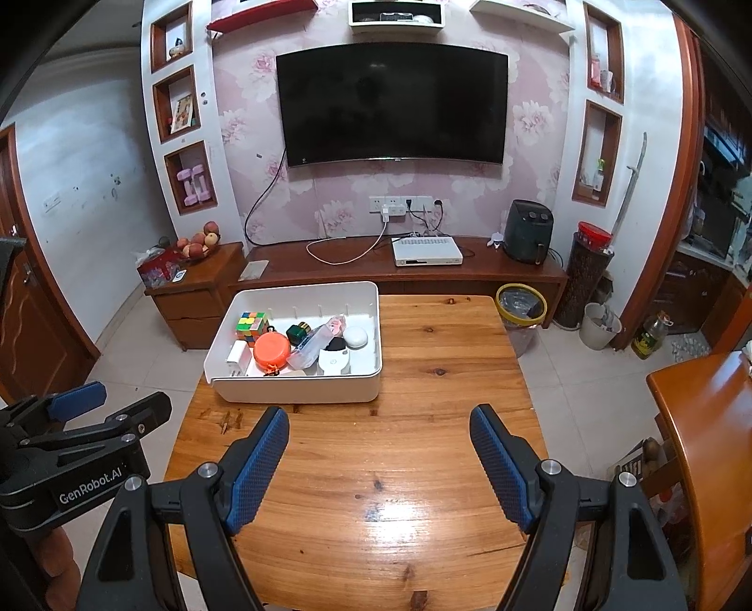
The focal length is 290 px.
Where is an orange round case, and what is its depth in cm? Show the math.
Position in the image: (271, 350)
Edges: (257, 367), (286, 336)
Span in pixels = √((286 - 257)² + (367 - 336)²) = 42 px
Actual span ≈ 8.0 cm
Depth = focal length × actual span / span in pixels = 290 × 8.0 / 42 = 55.2 cm
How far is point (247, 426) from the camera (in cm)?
44.3
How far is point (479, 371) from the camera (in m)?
0.522
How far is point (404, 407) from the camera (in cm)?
47.2
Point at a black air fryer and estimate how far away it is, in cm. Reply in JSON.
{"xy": [529, 230], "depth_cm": 120.7}
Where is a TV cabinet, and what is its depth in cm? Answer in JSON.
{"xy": [400, 272], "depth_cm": 127.9}
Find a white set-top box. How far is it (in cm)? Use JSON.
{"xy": [426, 250], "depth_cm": 133.2}
